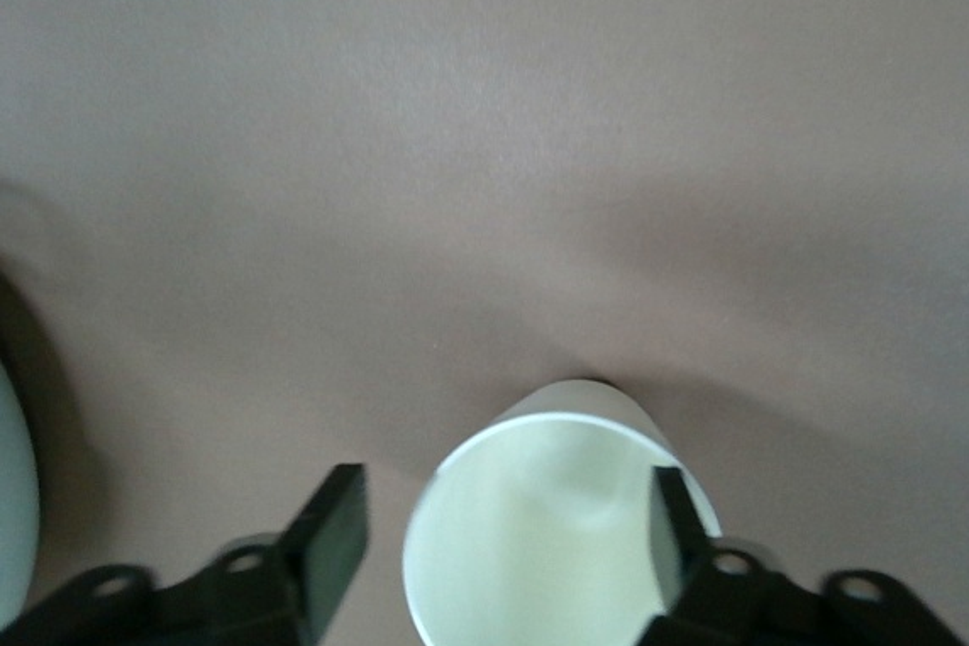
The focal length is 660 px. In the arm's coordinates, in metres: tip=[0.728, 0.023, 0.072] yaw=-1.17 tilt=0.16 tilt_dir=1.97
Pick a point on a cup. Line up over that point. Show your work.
Cup: pixel (517, 602)
Where the gripper would land: (553, 419)
Gap right in the picture ≈ -0.005 m
Gap up in the picture ≈ -0.042 m
Picture right, in the arm's axes = (cos(yaw), sin(yaw)) = (cos(-1.17), sin(-1.17)) = (0.390, -0.921)
Picture up, in the arm's axes = (-sin(yaw), cos(yaw)) = (0.921, 0.390)
Move = gap right · picture right + gap up · picture up = -0.005 · (0.390, -0.921) + (-0.042) · (0.921, 0.390) = (-0.041, -0.012) m
Goal = tip + move = (0.728, 0.023) + (-0.041, -0.012) = (0.687, 0.011) m
Length of the move = √((-0.041)² + (-0.012)²) = 0.043 m
Lined up before moving (within 0.02 m)? 0.043 ≥ 0.02, so no
